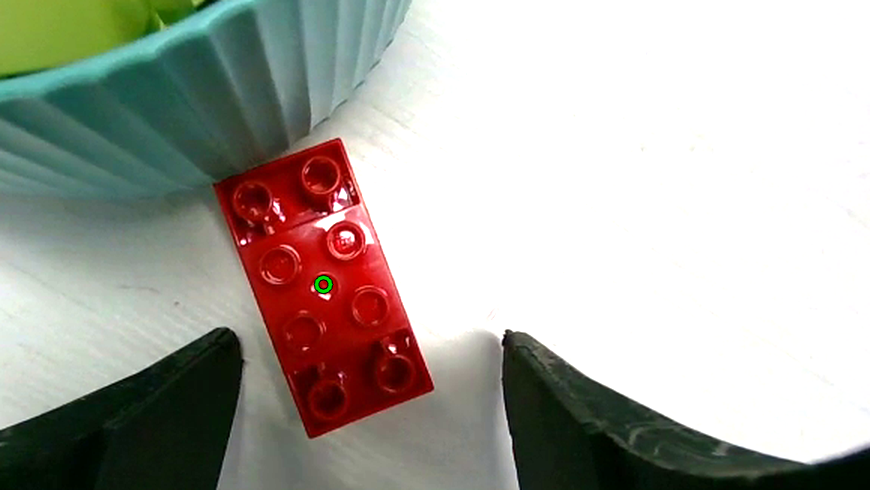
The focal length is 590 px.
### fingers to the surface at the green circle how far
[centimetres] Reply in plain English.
Something like 2 centimeters.

